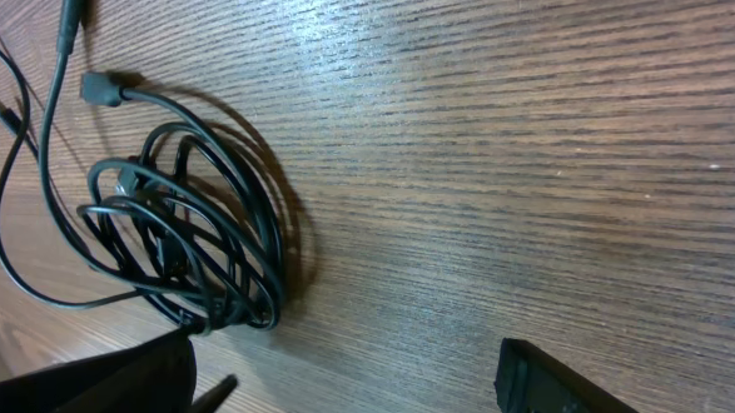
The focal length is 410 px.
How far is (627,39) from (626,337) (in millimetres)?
77

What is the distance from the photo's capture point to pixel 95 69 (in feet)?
0.620

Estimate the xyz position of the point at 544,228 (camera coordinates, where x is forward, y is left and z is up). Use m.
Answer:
(0.111, -0.048, -0.006)

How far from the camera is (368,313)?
0.160 meters

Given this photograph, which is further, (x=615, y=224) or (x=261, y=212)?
(x=261, y=212)

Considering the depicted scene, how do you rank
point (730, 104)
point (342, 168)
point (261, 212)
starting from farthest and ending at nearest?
point (261, 212) → point (342, 168) → point (730, 104)

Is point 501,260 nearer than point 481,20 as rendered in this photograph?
No

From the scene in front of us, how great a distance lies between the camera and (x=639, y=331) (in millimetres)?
109

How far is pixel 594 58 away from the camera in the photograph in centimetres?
9.0

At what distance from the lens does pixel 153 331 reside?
28.1 centimetres

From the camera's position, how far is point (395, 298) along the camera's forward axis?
149 mm

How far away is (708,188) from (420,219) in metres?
0.070

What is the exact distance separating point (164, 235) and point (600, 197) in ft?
0.584

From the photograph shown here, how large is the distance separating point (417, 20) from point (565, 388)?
0.090 m

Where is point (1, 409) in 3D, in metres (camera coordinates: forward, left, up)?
(0.128, 0.121, -0.067)

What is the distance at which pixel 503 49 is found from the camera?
99 mm

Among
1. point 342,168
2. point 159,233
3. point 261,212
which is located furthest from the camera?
point 159,233

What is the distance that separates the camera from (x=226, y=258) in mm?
194

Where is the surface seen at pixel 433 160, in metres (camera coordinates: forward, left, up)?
(0.120, -0.019, 0.013)

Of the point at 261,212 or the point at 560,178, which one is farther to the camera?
the point at 261,212

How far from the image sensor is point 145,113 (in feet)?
0.599

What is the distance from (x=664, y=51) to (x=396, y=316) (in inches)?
4.39

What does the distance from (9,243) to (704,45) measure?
0.516m
